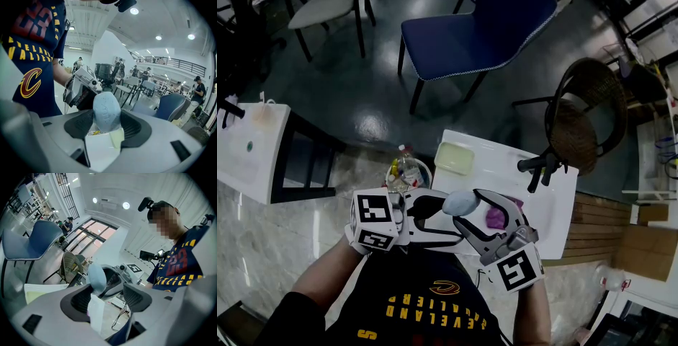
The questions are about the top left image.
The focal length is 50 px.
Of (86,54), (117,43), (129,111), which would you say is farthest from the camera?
(86,54)

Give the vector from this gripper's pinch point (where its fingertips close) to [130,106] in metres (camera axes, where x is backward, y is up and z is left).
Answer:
(-1.200, -0.565, -0.653)

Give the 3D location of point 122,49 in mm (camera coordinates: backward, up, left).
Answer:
(-3229, 2626, -1110)

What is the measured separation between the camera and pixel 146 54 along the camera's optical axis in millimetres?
4172

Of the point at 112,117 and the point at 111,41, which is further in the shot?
the point at 111,41

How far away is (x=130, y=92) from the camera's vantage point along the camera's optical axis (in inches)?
43.05

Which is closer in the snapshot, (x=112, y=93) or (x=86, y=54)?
(x=112, y=93)

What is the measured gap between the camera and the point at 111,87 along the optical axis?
2241 millimetres

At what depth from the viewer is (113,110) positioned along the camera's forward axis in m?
0.088

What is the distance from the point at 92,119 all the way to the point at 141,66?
621.7 cm

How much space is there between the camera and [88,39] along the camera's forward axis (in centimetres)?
254.7

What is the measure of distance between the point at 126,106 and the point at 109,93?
54.67 inches

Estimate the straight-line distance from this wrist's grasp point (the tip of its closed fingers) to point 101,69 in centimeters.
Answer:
248.9

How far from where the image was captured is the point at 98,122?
8.5 cm

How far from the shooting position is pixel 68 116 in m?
0.050

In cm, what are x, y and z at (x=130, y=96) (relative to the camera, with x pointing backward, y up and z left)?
(-194.9, -46.4, -94.6)

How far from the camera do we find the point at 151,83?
205.8 cm

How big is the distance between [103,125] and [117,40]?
4050mm

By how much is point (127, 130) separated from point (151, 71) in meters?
6.051

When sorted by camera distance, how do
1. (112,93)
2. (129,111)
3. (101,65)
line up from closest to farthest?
(129,111), (112,93), (101,65)

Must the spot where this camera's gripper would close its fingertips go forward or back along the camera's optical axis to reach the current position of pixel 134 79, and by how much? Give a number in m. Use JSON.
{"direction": "forward", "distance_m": 1.236}

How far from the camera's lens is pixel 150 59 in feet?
13.428

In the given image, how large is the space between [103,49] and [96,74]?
4.682 ft

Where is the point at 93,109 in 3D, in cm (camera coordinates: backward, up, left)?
(-9.4, -5.0, 2.9)

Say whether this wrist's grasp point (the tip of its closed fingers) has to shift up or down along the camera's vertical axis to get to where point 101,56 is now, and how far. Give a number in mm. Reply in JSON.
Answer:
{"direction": "up", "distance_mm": 1616}

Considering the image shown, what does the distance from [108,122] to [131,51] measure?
20.171 ft
